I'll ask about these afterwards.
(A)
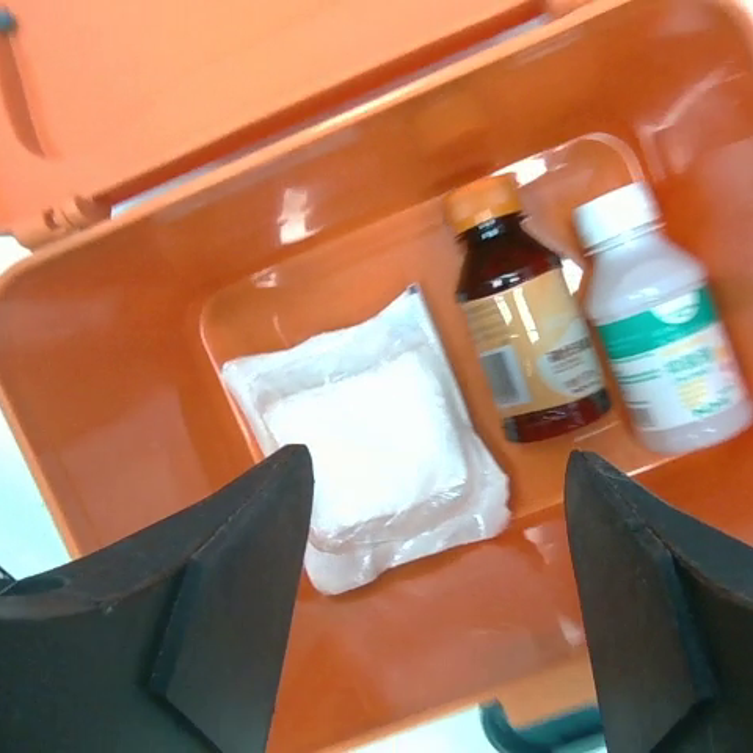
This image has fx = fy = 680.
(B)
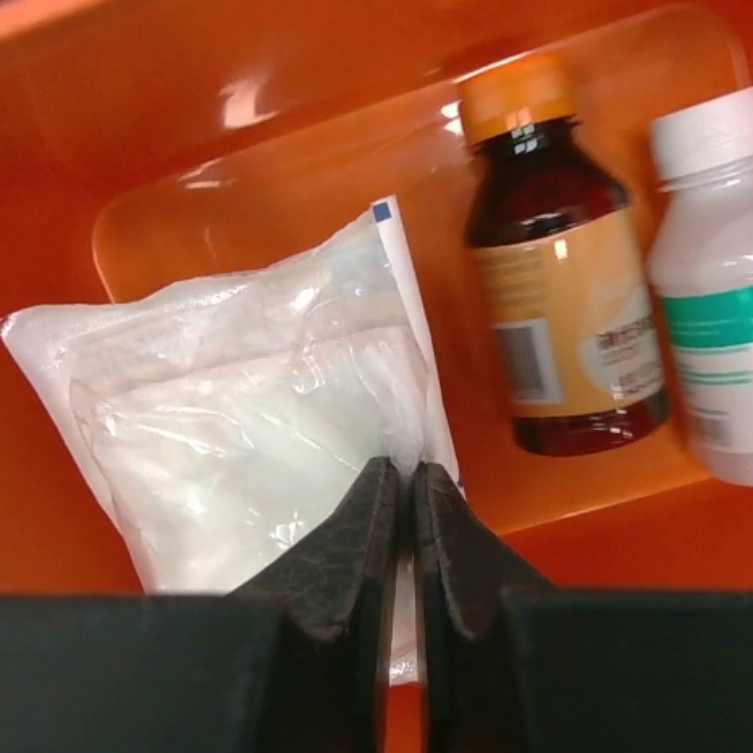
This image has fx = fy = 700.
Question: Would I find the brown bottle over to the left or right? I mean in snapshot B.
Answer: right

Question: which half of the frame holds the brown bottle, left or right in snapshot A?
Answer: right

